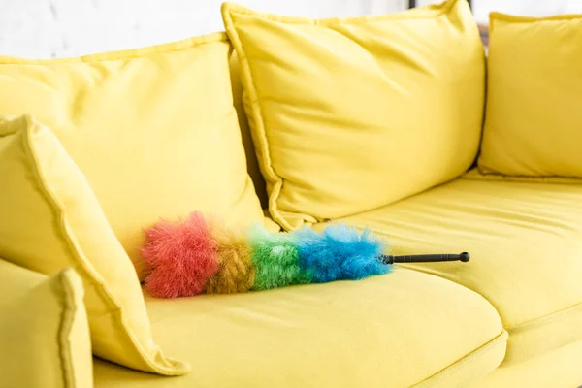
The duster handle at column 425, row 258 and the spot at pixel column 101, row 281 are 72 centimeters apart.
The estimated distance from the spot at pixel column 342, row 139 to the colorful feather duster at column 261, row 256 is 52 centimeters.
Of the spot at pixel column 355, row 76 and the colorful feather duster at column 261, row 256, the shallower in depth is the colorful feather duster at column 261, row 256.
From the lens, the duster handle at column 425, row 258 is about 229 centimeters away.
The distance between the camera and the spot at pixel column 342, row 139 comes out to 262 centimeters.
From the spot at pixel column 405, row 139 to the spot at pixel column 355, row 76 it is 18 centimeters.
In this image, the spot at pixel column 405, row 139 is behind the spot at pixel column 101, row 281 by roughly 93 centimeters.
